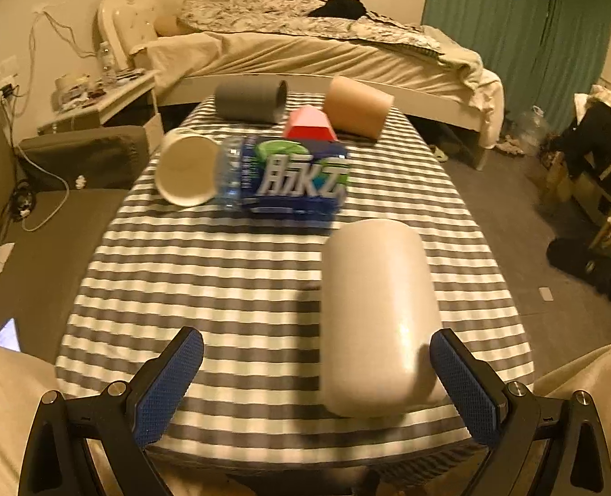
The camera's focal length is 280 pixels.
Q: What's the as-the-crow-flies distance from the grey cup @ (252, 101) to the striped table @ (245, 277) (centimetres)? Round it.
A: 27
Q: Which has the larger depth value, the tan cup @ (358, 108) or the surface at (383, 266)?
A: tan cup @ (358, 108)
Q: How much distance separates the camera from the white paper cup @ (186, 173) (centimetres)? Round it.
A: 24
